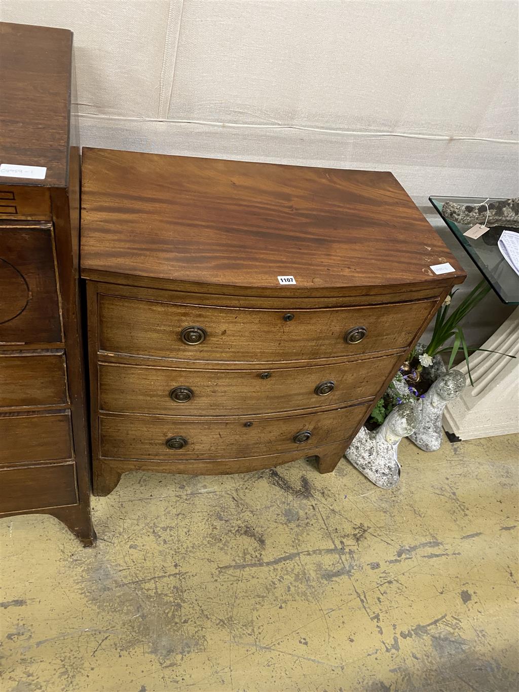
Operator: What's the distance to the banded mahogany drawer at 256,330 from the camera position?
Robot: 1.81 metres from the camera.
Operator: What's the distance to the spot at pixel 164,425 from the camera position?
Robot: 2.04 metres from the camera.
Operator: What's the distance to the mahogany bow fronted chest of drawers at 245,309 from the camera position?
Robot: 1.74 metres from the camera.
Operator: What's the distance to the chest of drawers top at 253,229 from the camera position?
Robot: 1.79 metres from the camera.
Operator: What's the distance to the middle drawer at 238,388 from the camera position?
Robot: 1.96 metres from the camera.
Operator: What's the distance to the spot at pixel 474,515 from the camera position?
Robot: 2.59 metres from the camera.
